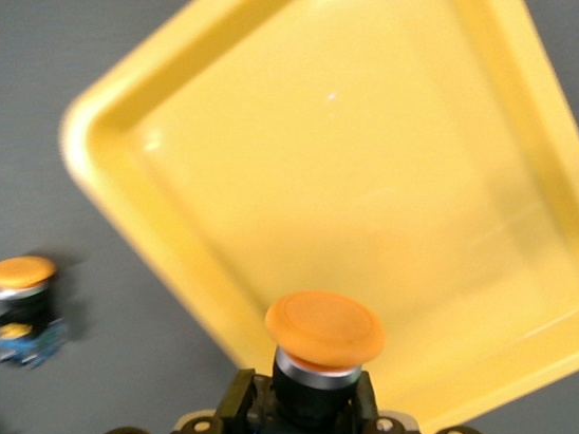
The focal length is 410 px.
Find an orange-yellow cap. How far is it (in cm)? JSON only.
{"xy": [325, 329], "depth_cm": 12.8}
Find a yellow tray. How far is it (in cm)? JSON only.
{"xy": [379, 152], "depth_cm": 26.7}
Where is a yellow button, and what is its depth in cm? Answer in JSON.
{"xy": [27, 271], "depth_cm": 28.8}
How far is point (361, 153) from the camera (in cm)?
26.7
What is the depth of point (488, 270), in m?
0.295
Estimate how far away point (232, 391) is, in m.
0.142
